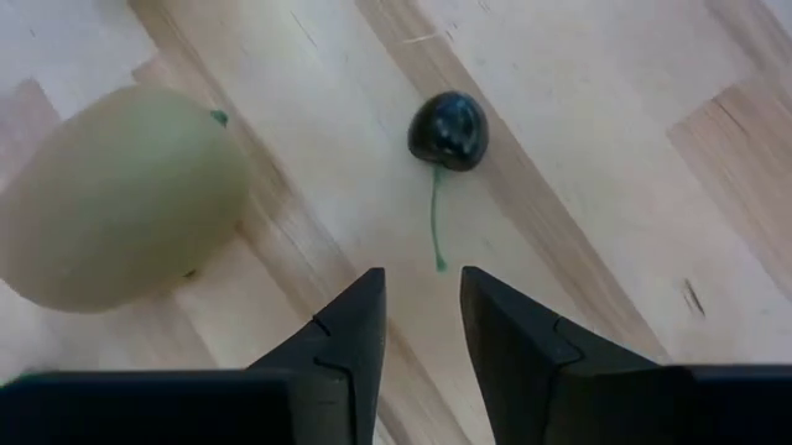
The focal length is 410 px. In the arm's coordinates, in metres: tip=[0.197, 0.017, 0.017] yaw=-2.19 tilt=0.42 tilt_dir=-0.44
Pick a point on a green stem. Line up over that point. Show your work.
Green stem: at (434, 223)
Where the gripper would land: (431, 279)
Offset right in the image: about 0.001 m
Offset up in the image: about 0.019 m
Image right, in the arm's axes = (cos(yaw), sin(yaw)) = (cos(-2.19), sin(-2.19)) = (-0.580, -0.814)
Image up, in the arm's axes = (-sin(yaw), cos(yaw)) = (0.814, -0.580)
Move = offset right * image right + offset up * image up = 0.001 * (-0.580, -0.814) + 0.019 * (0.814, -0.580) = (0.015, -0.012) m
New position = tip + move = (0.197, 0.017) + (0.015, -0.012) = (0.212, 0.005) m
Distance to move = sqrt(0.015^2 + (-0.012)^2) = 0.019 m
Lined up already (within 0.02 m)? 0.019 < 0.02, so yes
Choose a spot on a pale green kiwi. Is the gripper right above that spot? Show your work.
Pale green kiwi: at (118, 198)
Where the gripper would land: (431, 279)
Offset right in the image: about -0.077 m
Offset up in the image: about 0.022 m
Image right, in the arm's axes = (cos(yaw), sin(yaw)) = (cos(-2.19), sin(-2.19)) = (-0.580, -0.814)
Image up, in the arm's axes = (-sin(yaw), cos(yaw)) = (0.814, -0.580)
Move = offset right * image right + offset up * image up = -0.077 * (-0.580, -0.814) + 0.022 * (0.814, -0.580) = (0.063, 0.050) m
New position = tip + move = (0.197, 0.017) + (0.063, 0.050) = (0.260, 0.067) m
Distance to move = sqrt(0.063^2 + 0.050^2) = 0.080 m
Lined up (within 0.02 m)? 0.080 >= 0.02, so no
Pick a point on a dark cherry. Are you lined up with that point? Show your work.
Dark cherry: at (449, 130)
Where the gripper would land: (431, 279)
Offset right in the image: about 0.005 m
Offset up in the image: about 0.046 m
Image right, in the arm's axes = (cos(yaw), sin(yaw)) = (cos(-2.19), sin(-2.19)) = (-0.580, -0.814)
Image up, in the arm's axes = (-sin(yaw), cos(yaw)) = (0.814, -0.580)
Move = offset right * image right + offset up * image up = 0.005 * (-0.580, -0.814) + 0.046 * (0.814, -0.580) = (0.035, -0.031) m
New position = tip + move = (0.197, 0.017) + (0.035, -0.031) = (0.232, -0.014) m
Distance to move = sqrt(0.035^2 + (-0.031)^2) = 0.047 m
Lined up (within 0.02 m)? 0.047 >= 0.02, so no
